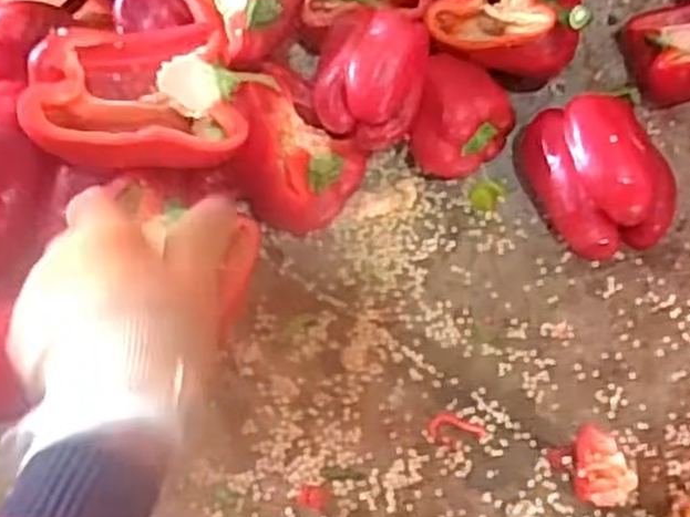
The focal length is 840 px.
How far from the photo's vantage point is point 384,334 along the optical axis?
53.7 centimetres

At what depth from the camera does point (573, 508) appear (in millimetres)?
483

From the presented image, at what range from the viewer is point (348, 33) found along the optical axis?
20.70 inches

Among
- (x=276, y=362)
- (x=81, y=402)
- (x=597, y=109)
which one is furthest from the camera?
(x=276, y=362)

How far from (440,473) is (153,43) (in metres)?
0.299

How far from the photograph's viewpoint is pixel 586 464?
0.480 m

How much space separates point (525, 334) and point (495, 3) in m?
0.216

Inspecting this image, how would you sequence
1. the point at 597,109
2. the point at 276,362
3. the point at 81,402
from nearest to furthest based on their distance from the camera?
the point at 81,402 → the point at 597,109 → the point at 276,362

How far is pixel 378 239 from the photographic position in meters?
0.556

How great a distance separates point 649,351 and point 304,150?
0.246m

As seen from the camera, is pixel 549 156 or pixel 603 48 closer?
pixel 549 156

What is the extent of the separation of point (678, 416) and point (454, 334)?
146mm

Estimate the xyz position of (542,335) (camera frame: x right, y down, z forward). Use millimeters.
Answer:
(123, 49, 517)

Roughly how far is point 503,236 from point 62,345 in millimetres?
276

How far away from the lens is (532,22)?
20.23 inches

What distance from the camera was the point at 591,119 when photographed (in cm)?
49.4

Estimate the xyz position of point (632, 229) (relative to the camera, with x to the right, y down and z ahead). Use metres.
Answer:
(0.178, -0.018, 0.503)

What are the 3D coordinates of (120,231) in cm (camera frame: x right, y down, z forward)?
(-10.3, -1.3, 42.1)

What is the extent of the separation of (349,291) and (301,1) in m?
0.186

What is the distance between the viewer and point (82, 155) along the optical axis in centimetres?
47.5

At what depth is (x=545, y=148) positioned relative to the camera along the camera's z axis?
51.1cm

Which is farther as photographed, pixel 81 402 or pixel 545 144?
pixel 545 144

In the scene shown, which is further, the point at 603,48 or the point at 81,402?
the point at 603,48
